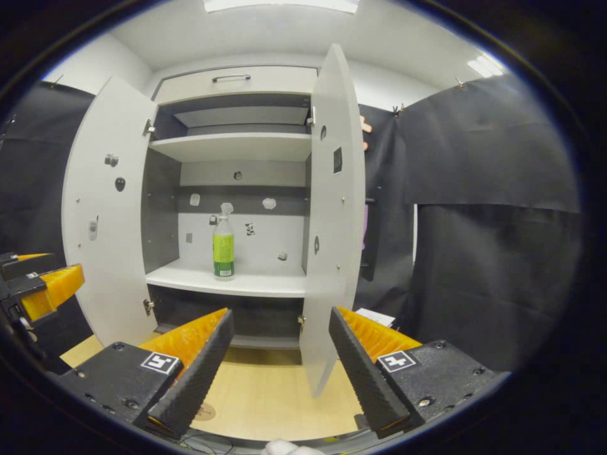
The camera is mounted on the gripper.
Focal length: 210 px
Query: For this image, determine the depth of the spot at (365,313). Answer in centimeters.
Result: Approx. 78.3 centimetres.
Query: What's the camera's distance to the spot at (130,273) in centimeters?
Result: Approx. 36.9 centimetres.
Query: Which is more close to camera, the spot at (201,114) or the spot at (186,248)?
Result: The spot at (201,114).
Query: How far does the camera sit from the spot at (193,305) in centimeters?
Result: Approx. 64.7 centimetres.
